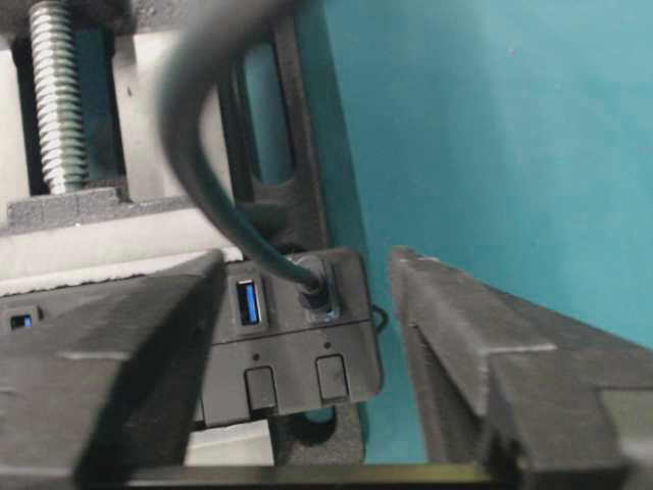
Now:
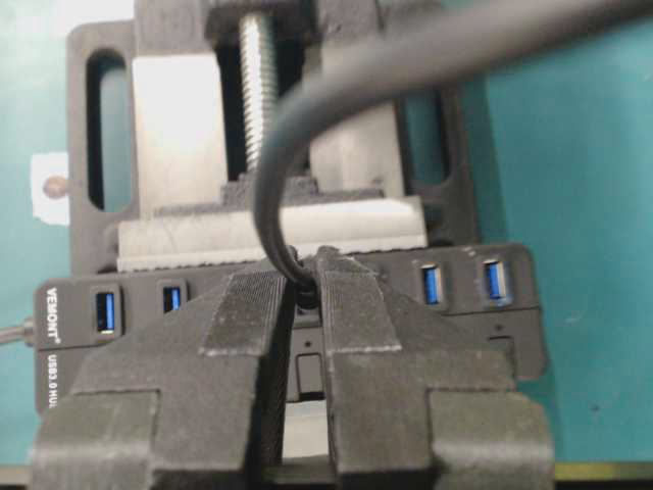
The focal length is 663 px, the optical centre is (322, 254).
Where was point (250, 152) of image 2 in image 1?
[46, 161]
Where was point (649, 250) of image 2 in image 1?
[517, 239]
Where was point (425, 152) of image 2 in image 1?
[272, 146]
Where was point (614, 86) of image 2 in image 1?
[475, 62]
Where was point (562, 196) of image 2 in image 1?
[423, 186]
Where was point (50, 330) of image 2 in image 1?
out of view
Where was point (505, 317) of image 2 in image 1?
[333, 334]
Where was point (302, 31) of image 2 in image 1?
[112, 18]
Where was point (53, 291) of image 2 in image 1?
out of view
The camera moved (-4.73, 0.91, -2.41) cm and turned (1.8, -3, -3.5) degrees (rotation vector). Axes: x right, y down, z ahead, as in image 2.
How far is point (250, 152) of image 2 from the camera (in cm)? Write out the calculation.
Same point in image 1: (46, 161)
Lens distortion: small
With the camera's turn undone = (46, 161) rotated by (-1.8, 3, 3.5) degrees = (92, 169)
Shift in x = 92 - 250 = -158 px
Pixels from centre = 92 - 322 = -230 px
Depth = (focal length × move right - pixels from centre × move ahead) / shift = (663 × (-4.73) - (-230) × (-2.41)) / (-158) = (-3135.99 - 554.3) / (-158) = -3690.29 / (-158) = 23.4 cm
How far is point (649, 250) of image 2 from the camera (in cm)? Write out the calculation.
Same point in image 1: (517, 239)
Lens distortion: small
With the camera's turn undone = (517, 239) rotated by (-1.8, 3, 3.5) degrees = (555, 273)
Shift in x = 555 - 649 = -94 px
Pixels from centre = 555 - 322 = 233 px
Depth = (focal length × move right - pixels from centre × move ahead) / shift = (663 × (-4.73) - 233 × (-2.41)) / (-94) = (-3135.99 - (-561.53)) / (-94) = -2574.46 / (-94) = 27.4 cm
